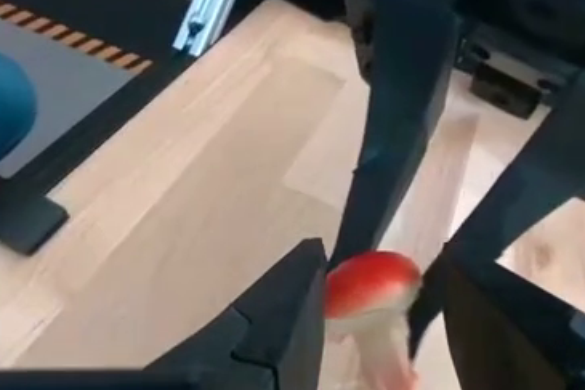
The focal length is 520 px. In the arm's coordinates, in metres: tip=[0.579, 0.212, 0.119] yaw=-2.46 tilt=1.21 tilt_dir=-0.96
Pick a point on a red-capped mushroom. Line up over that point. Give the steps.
Red-capped mushroom: at (372, 284)
Where the gripper would land: below the picture
Gap right in the picture ≈ -0.002 m
Gap up in the picture ≈ -0.001 m
Picture right, in the arm's axes = (cos(yaw), sin(yaw)) = (cos(-2.46), sin(-2.46)) = (-0.777, -0.630)
Picture up, in the arm's axes = (-sin(yaw), cos(yaw)) = (0.630, -0.777)
Move = gap right × picture right + gap up × picture up = -0.002 × (-0.777, -0.630) + (-0.001) × (0.630, -0.777) = (0.001, 0.002) m
Goal = tip + move = (0.579, 0.212) + (0.001, 0.002) = (0.580, 0.214) m
Distance to move = √(0.001² + 0.002²) = 0.002 m
Already lined up (within 0.02 m)? 0.002 < 0.02, so yes
